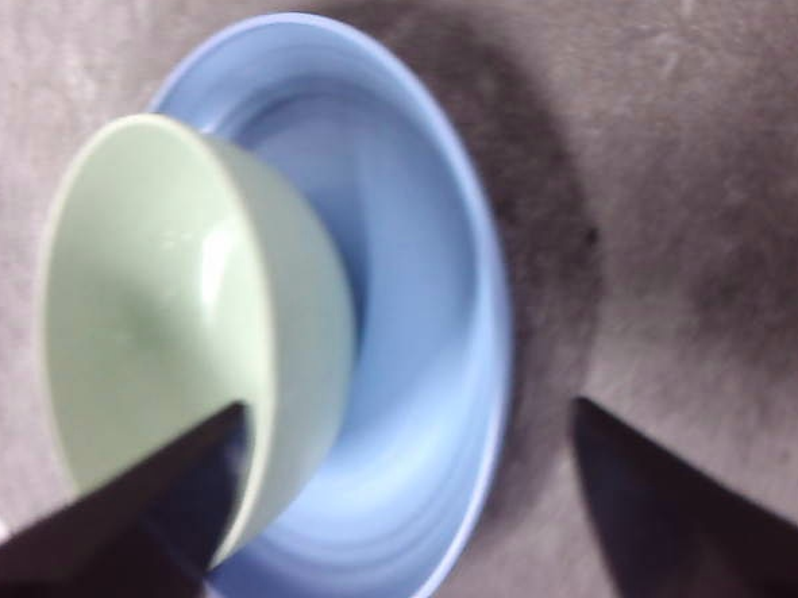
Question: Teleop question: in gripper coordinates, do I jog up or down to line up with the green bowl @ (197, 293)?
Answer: Go down.

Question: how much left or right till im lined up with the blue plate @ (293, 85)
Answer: Best guess: 4.0 centimeters left.

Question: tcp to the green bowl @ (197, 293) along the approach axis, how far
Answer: Roughly 12.0 centimeters ahead of the tips.

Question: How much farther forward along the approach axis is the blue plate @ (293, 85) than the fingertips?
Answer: 11.4 centimeters along the approach axis.

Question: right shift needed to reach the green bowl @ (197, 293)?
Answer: no

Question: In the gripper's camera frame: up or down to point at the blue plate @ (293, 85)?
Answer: It's up.

